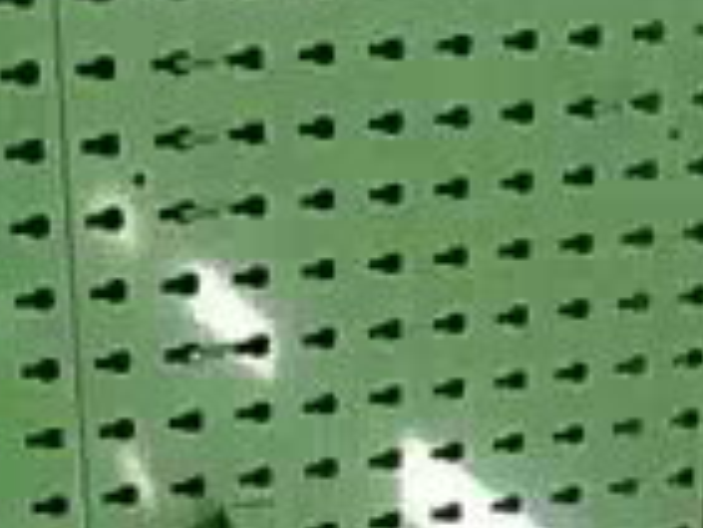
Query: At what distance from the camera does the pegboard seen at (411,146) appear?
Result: Roughly 76.6 cm.
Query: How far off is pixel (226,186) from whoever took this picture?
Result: Roughly 71.8 cm.
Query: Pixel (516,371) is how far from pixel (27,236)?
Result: Roughly 38.2 cm.
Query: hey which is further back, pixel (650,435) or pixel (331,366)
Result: Pixel (650,435).
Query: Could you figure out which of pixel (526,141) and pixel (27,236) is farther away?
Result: Pixel (526,141).
